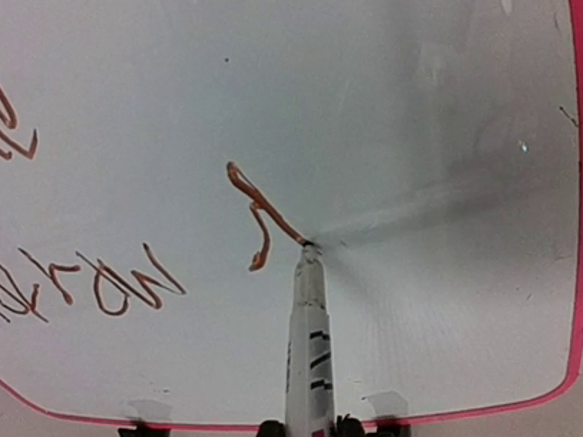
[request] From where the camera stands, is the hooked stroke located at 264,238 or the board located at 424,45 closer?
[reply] the board
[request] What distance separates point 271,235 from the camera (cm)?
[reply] 14.8 cm
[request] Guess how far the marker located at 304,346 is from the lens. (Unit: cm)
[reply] 11.4 cm
